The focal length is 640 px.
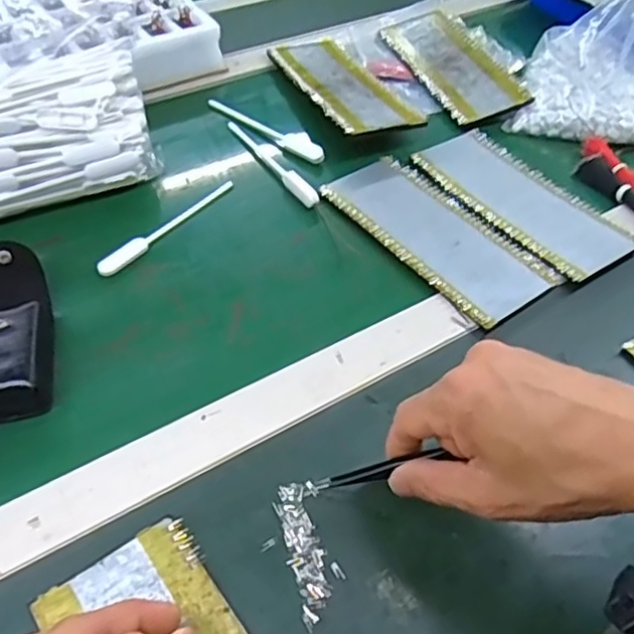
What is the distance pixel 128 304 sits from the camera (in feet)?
1.57

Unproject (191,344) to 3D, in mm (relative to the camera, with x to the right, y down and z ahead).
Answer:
(-89, 20, 456)

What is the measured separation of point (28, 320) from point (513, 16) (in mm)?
719

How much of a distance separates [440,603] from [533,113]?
1.586 feet

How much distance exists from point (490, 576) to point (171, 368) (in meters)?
0.24

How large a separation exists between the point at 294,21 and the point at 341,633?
97.8 centimetres

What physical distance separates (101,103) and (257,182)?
142 millimetres

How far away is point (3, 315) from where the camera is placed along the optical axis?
42.3 cm

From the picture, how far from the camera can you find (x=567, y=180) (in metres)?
0.60

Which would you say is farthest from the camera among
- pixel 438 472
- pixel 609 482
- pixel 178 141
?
pixel 178 141

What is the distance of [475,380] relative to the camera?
11.73 inches

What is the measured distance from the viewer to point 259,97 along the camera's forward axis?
67.2 centimetres

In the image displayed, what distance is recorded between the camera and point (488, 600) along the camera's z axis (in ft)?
1.14

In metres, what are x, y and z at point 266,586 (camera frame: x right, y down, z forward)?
(-0.027, 0.143, 0.342)

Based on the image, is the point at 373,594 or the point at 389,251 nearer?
the point at 373,594

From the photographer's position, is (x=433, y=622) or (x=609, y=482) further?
(x=433, y=622)

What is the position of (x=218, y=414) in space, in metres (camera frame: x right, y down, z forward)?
(-0.063, 0.063, 0.414)

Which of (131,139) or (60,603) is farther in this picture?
(131,139)

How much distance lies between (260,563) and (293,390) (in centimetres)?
11.4

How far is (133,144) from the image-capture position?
533 mm

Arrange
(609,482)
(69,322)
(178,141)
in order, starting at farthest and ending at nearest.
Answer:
(178,141), (69,322), (609,482)

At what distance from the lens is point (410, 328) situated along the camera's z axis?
1.538 ft

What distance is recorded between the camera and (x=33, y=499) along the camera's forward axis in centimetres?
36.8
